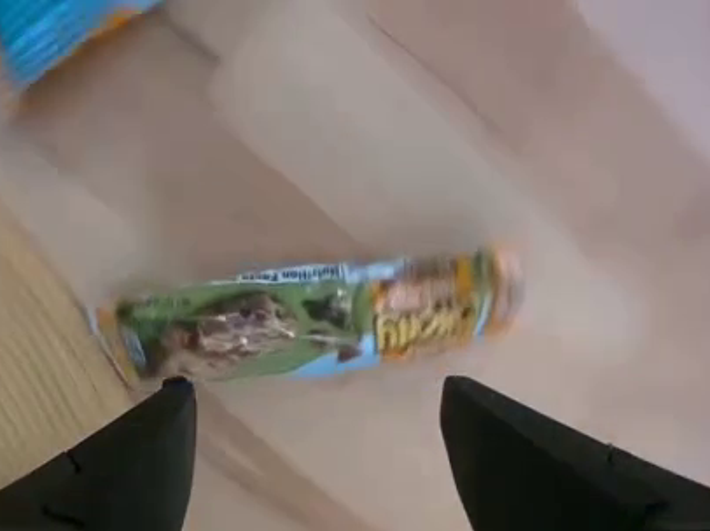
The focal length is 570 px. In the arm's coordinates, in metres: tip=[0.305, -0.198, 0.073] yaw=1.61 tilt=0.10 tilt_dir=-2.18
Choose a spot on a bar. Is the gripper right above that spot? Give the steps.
Bar: pixel (317, 324)
Spot straight below the gripper: (330, 315)
Gap right in the picture: about -0.003 m
Gap up in the picture: about -0.003 m
Picture right, in the arm's axes = (cos(yaw), sin(yaw)) = (cos(1.61), sin(1.61)) = (-0.039, 0.999)
Picture up, in the arm's axes = (-sin(yaw), cos(yaw)) = (-0.999, -0.039)
Move = gap right * picture right + gap up * picture up = -0.003 * (-0.039, 0.999) + (-0.003) * (-0.999, -0.039) = (0.003, -0.003) m
New position = tip + move = (0.305, -0.198) + (0.003, -0.003) = (0.308, -0.201) m
Distance to move = sqrt(0.003^2 + (-0.003)^2) = 0.004 m
Lined up (within 0.02 m)? 0.004 < 0.02, so yes
